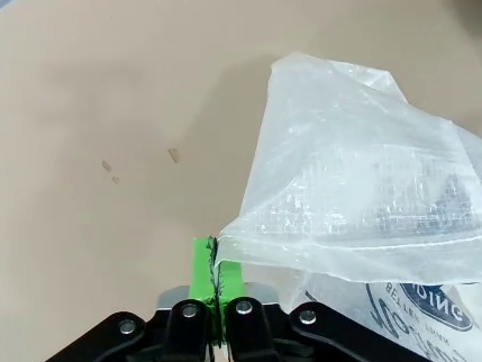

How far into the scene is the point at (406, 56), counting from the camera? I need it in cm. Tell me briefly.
Looks like 33.2 centimetres.
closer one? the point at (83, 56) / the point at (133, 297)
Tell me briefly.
The point at (83, 56) is closer.
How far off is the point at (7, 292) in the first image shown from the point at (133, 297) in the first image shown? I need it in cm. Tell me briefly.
That's roughly 13.1 centimetres.
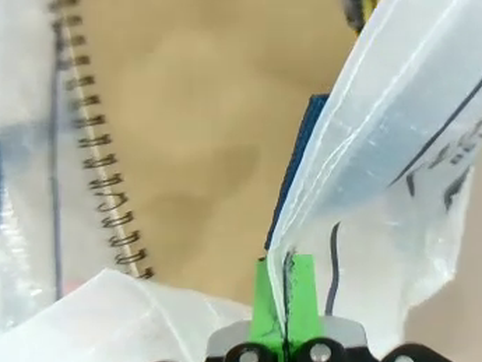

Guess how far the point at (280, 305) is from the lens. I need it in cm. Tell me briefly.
12.6 centimetres or so.
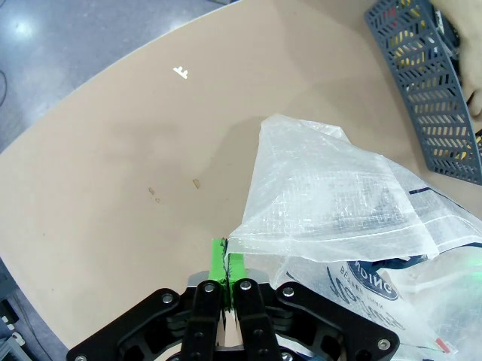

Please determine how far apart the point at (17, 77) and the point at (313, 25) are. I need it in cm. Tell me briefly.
It's about 153.4 centimetres.
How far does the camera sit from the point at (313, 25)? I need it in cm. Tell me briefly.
The camera is 31.3 centimetres from the point at (313, 25).
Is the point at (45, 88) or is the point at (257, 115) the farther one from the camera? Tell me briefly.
The point at (45, 88) is further away.
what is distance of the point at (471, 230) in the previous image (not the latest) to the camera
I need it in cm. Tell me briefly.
33.9 centimetres from the camera.
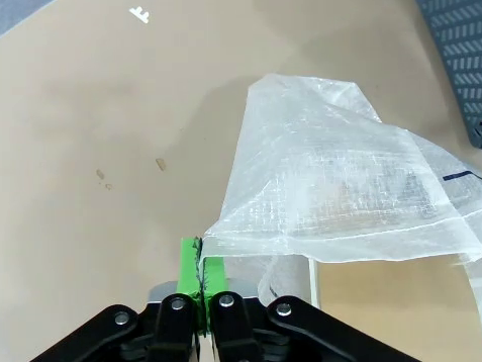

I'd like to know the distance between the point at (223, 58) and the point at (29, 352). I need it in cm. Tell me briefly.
It's about 39.6 centimetres.
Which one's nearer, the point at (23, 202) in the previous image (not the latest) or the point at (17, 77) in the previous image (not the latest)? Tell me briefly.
Should be the point at (23, 202) in the previous image (not the latest).
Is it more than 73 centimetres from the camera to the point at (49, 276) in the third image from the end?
No.
